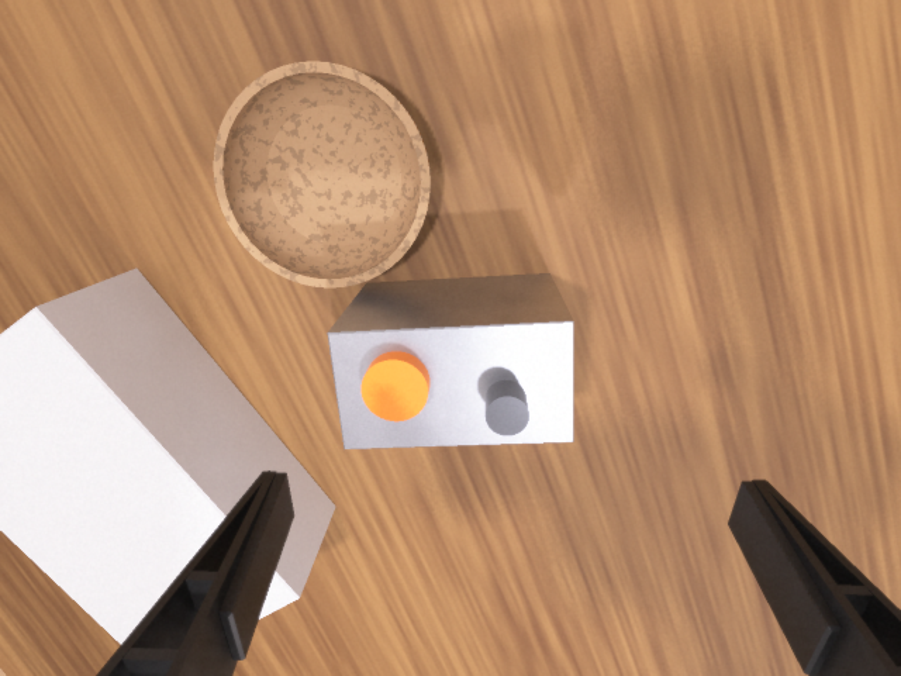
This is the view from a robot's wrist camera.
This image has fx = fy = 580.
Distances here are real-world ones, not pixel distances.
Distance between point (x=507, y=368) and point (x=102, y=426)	14 centimeters
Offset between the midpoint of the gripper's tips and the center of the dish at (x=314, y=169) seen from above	8 centimeters
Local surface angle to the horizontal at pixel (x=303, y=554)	90 degrees
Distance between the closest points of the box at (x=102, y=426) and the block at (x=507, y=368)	6 centimeters
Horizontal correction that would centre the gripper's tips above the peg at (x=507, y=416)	1 centimeter
